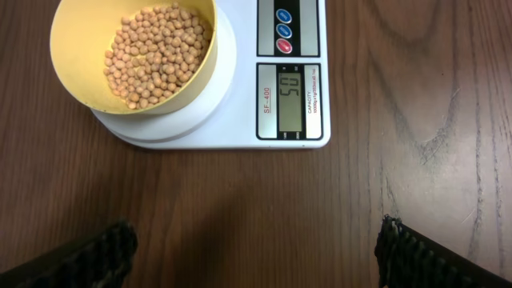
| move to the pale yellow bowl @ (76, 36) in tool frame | 5 inches to the left, 2 inches up, 5 inches forward |
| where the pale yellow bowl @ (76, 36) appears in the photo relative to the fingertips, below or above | above |
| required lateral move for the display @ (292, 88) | right |
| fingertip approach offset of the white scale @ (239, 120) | 5 inches |
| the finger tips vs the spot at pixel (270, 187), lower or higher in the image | lower |
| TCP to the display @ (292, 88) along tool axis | 6 inches |
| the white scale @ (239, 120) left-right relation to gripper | left |
